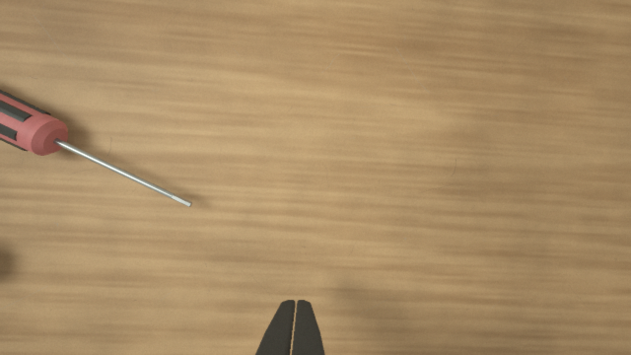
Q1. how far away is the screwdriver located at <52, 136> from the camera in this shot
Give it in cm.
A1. 14.5 cm

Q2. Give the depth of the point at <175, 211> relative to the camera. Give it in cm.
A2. 16.4 cm

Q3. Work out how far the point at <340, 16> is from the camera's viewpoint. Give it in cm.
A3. 16.5 cm

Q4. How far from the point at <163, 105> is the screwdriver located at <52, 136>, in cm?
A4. 5.2 cm

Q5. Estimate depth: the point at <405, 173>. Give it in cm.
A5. 17.1 cm

